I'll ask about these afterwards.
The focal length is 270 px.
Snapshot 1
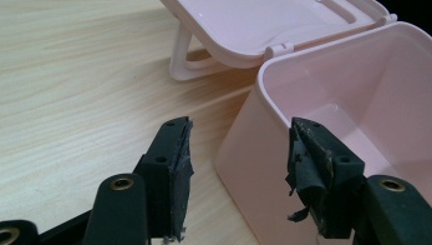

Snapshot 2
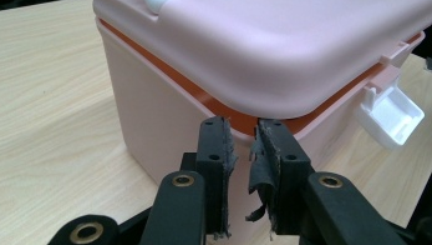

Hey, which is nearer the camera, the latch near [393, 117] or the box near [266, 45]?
box

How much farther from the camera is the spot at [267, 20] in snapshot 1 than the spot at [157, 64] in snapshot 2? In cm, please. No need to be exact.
13

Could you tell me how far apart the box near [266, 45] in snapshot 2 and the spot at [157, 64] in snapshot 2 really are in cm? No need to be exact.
7

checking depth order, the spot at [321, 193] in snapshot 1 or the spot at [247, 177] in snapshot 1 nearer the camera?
spot at [321, 193] in snapshot 1

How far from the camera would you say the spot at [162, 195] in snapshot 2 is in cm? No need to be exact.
6

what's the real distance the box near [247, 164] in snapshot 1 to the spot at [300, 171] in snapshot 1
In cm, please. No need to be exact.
13

